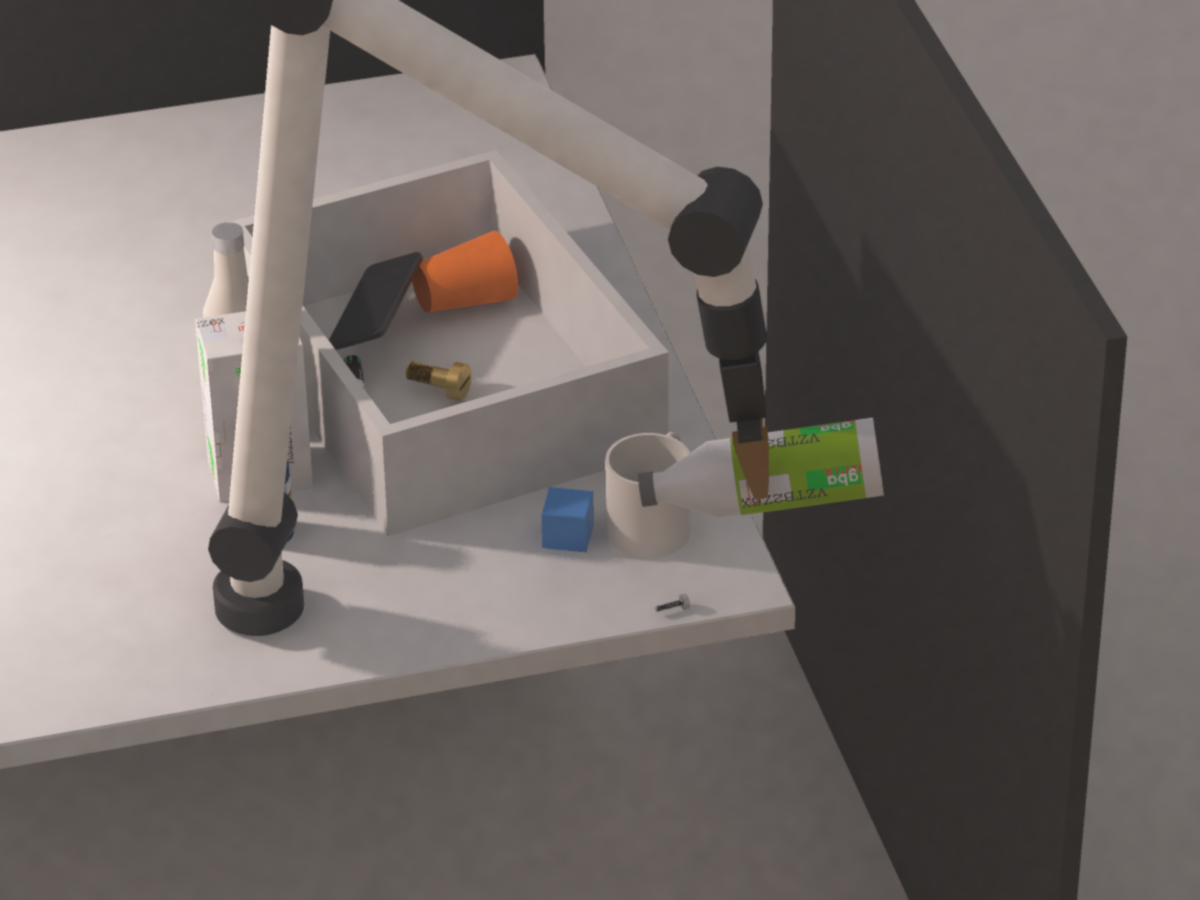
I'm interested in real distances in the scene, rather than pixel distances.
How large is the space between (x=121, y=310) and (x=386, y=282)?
28.8cm

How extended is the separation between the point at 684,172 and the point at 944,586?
109.3 cm

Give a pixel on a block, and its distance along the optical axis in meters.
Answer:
[567,519], 3.628 meters

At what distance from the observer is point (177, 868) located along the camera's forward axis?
14.902ft

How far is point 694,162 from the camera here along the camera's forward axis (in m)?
5.741

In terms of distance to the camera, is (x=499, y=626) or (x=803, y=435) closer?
(x=803, y=435)

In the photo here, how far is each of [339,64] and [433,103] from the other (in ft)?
0.387

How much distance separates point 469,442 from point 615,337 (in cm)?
21.7

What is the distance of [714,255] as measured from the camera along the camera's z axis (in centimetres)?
313.3

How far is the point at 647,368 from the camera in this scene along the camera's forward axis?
3702mm

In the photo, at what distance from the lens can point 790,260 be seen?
454.3 centimetres

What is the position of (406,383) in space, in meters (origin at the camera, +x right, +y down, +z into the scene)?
(-0.195, -0.067, 3.864)

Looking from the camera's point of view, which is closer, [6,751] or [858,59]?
[6,751]

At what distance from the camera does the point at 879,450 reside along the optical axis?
429.3 cm

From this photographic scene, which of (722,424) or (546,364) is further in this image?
(722,424)

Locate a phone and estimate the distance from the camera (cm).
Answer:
(375, 301), 388.0 cm

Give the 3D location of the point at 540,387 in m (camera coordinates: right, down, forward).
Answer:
(-0.057, -0.060, 3.659)

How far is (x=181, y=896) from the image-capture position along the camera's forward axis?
450.4cm

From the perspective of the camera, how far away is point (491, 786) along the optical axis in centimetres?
465.0
